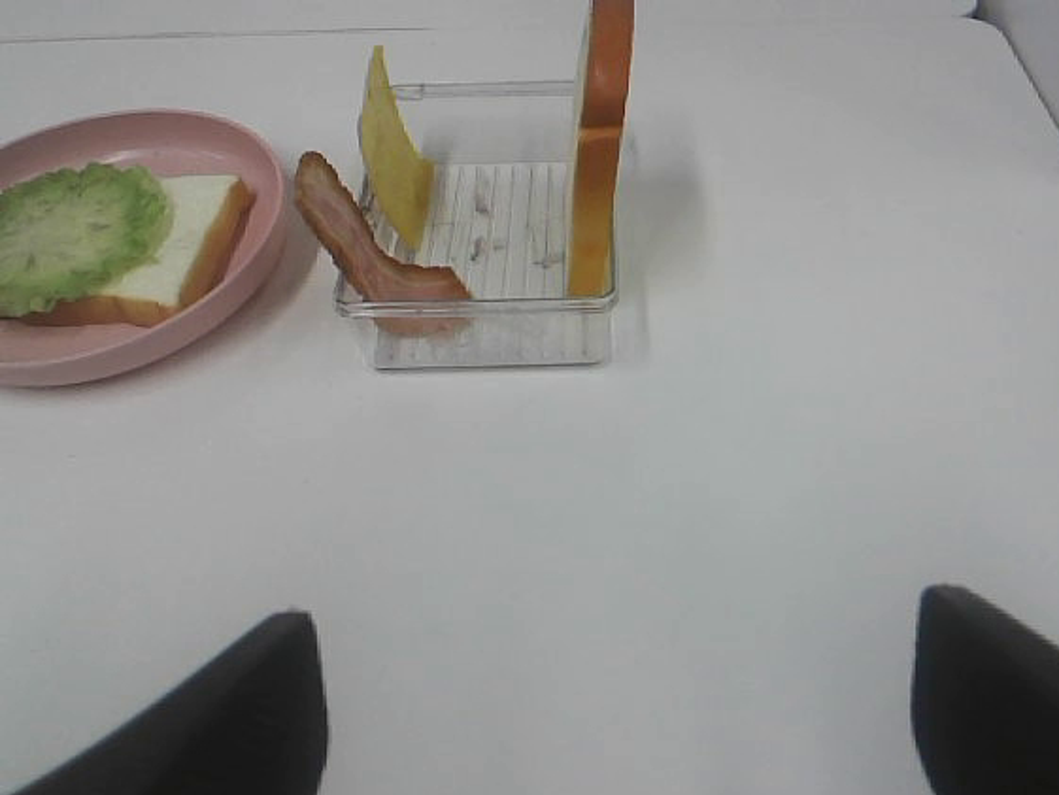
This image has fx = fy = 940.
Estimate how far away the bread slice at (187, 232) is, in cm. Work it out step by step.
Real size ≈ 11.3 cm
Edge pixels: (98, 322), (241, 179)
Apparent size = √((241 - 98)² + (322 - 179)²) = 202 px
Depth = focal length · real size / apparent size = 940 · 11.3 / 202 = 52.6 cm
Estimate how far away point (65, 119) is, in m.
0.620
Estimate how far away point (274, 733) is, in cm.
10.3
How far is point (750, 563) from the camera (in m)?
0.398
